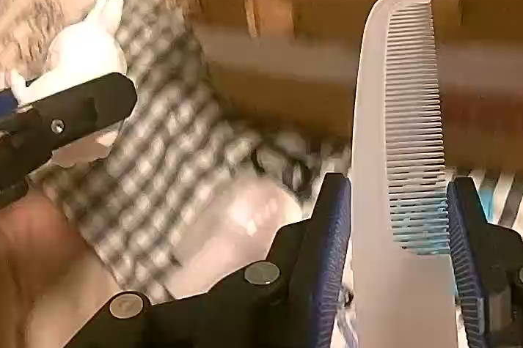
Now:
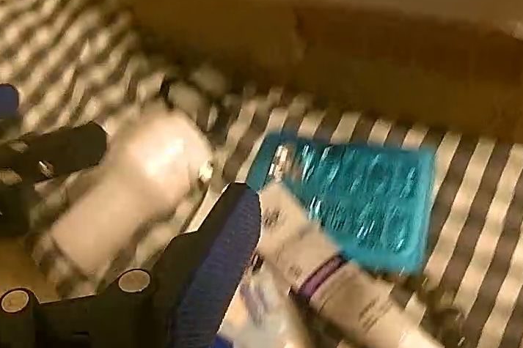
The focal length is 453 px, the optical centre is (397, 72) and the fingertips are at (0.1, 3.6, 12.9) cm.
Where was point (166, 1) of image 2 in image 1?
[246, 80]
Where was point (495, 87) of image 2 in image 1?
out of view
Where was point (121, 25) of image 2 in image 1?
[201, 96]
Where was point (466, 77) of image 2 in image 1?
[515, 132]
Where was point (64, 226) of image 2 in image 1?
[175, 279]
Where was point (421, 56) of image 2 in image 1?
[477, 119]
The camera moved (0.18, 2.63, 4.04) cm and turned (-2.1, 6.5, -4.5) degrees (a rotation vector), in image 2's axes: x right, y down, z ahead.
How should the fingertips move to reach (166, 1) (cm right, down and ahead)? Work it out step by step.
Same point in image 1: (246, 80)
Lens distortion: too large to triangulate
Depth by eye: about 23.1 cm
Right of the camera: about -13.2 cm
Down from the camera: about -4.0 cm
Offset = (right, down, depth) - fingertips = (-13.2, -4.0, 23.1) - (0.1, 3.6, 12.9) = (-13.3, -7.6, 10.2) cm
Between the fingers? no
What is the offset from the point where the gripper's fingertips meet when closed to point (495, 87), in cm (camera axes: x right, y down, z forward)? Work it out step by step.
Same point in image 1: out of view, so can't triangulate
Depth by eye: about 21.3 cm
Right of the camera = (x - centre x) * depth / focal length = (495 - 397) * 21.3 / 453 = 4.6 cm
Down from the camera = (y - centre y) * depth / focal length = (87 - 72) * 21.3 / 453 = 0.7 cm
Offset = (right, down, depth) - fingertips = (4.6, 0.7, 21.3) - (0.1, 3.6, 12.9) = (4.5, -2.9, 8.4) cm
Between the fingers? no
